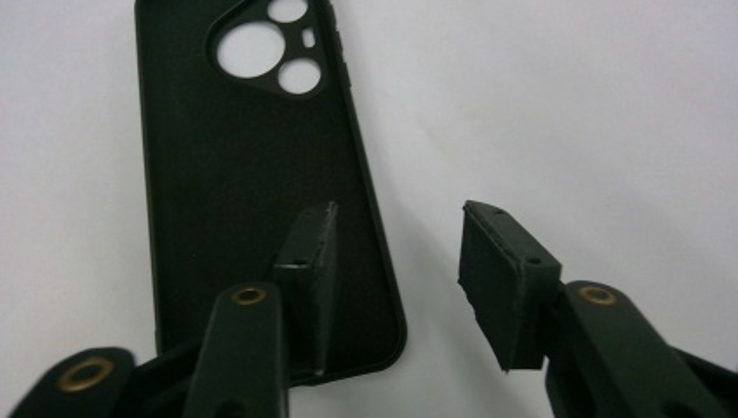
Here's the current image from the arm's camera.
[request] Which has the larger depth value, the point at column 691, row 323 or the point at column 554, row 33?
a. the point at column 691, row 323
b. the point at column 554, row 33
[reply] b.
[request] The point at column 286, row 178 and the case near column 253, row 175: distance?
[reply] 13 mm.
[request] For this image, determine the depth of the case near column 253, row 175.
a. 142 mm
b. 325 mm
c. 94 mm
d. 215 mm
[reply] a.
